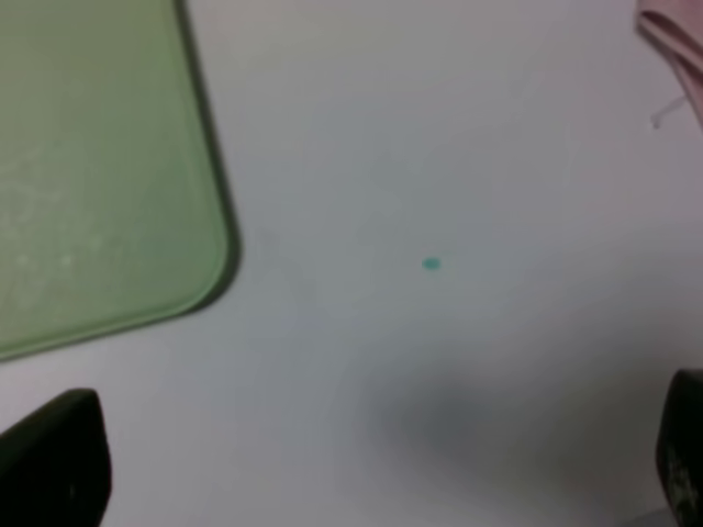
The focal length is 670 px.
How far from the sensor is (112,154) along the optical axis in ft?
1.051

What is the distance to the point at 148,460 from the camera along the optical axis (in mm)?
317

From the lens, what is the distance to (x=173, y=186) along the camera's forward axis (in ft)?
1.059

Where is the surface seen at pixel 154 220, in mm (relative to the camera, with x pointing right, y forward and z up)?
(-93, 321, 19)

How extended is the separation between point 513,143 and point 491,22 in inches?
2.51

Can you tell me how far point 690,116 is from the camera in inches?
14.17

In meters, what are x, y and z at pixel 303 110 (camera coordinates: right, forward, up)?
(-0.023, 0.334, 0.075)

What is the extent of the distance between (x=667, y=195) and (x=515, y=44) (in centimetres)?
11.3

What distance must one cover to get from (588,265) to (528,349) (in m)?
0.054

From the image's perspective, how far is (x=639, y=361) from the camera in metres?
0.350

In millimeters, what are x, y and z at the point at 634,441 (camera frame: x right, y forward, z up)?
(147, 348, -94)

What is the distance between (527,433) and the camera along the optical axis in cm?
34.2

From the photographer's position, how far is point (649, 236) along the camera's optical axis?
0.354 meters

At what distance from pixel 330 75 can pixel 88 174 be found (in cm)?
12.6

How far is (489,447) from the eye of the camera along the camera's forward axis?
0.339 meters

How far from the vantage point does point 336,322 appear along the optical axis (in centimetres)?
33.1

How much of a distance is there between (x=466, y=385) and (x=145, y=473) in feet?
0.527

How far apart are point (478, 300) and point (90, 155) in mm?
202
